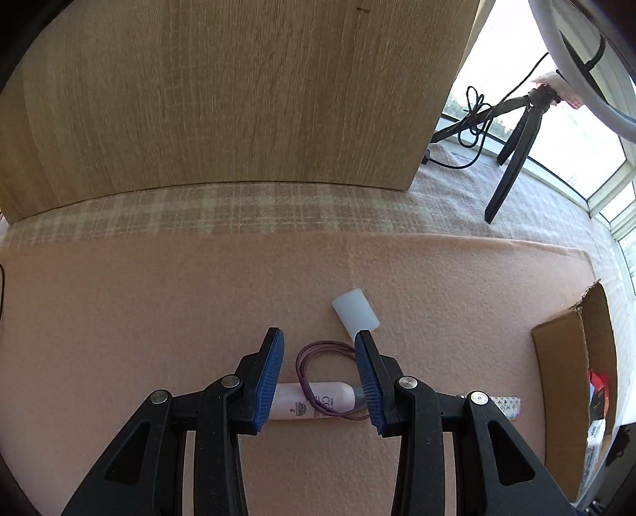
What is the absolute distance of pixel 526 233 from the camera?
247 millimetres

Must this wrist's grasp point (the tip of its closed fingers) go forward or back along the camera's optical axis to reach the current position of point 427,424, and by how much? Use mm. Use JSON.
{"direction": "back", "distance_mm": 73}

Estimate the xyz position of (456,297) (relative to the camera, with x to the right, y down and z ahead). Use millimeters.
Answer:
(112, 22, 177)

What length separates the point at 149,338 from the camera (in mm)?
126

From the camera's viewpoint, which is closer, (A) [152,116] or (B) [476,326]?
(A) [152,116]

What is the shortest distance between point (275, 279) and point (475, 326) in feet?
0.534

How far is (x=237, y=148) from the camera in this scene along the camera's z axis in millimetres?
164

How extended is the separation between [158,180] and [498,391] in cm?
34.4

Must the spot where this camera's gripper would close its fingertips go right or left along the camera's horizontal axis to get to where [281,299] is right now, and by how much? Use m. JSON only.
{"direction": "left", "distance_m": 0.024}

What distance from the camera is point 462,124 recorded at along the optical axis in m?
0.225

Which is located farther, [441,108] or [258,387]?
[441,108]

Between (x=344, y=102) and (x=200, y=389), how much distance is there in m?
0.211

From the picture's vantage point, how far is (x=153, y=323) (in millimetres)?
131

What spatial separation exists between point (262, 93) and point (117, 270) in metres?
0.166

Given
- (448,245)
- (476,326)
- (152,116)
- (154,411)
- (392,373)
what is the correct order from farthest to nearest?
(448,245) > (476,326) > (152,116) > (392,373) > (154,411)

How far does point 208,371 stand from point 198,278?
6.2 cm

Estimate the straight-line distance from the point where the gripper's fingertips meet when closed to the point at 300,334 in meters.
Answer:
0.020

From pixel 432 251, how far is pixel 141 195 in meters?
0.262

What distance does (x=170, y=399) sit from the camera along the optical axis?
0.066m

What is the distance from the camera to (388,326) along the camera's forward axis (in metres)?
0.158

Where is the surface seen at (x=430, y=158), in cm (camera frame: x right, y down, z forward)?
(13.4, -13.7, 25.2)

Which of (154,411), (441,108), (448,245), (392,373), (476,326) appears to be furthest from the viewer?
(448,245)

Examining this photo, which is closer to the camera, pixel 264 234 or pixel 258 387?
pixel 258 387

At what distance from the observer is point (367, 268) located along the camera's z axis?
0.174 meters

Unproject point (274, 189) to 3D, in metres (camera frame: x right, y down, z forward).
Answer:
(-0.037, -0.068, 0.193)

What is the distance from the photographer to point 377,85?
13.3 cm

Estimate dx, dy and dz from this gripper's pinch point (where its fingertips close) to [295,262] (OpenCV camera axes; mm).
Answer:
(-16, -40, 36)
